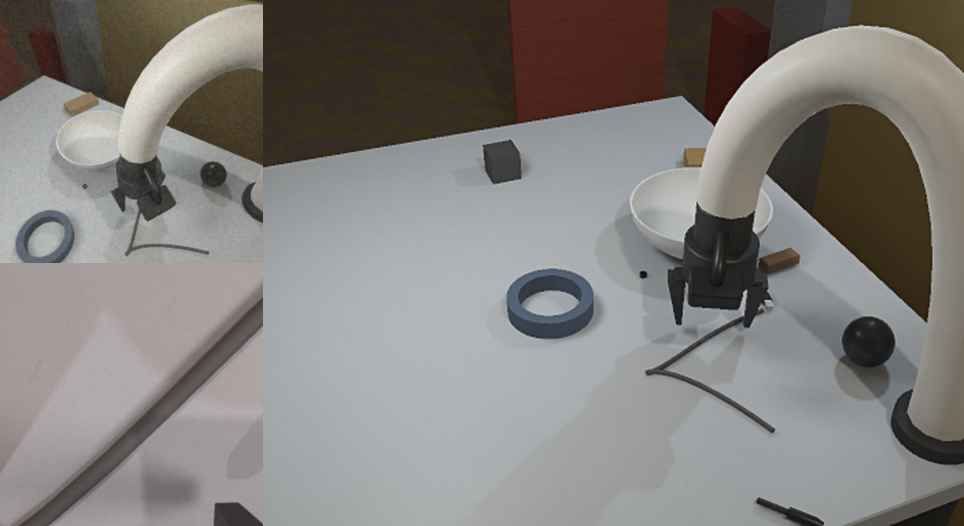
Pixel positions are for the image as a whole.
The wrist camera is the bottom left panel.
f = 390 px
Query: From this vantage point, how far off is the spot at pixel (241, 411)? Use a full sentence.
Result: Along the camera's viewing axis, the spot at pixel (241, 411) is 116 millimeters out.
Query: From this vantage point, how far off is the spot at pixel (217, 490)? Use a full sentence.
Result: Along the camera's viewing axis, the spot at pixel (217, 490) is 123 millimeters out.
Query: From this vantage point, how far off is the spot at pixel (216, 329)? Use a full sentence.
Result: Along the camera's viewing axis, the spot at pixel (216, 329) is 108 millimeters out.
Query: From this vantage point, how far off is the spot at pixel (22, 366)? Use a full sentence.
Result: Along the camera's viewing axis, the spot at pixel (22, 366) is 110 millimeters out.
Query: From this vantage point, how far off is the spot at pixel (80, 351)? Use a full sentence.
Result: Along the camera's viewing axis, the spot at pixel (80, 351) is 109 millimeters out.
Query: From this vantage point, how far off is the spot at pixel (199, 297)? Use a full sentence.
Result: Along the camera's viewing axis, the spot at pixel (199, 297) is 105 millimeters out.
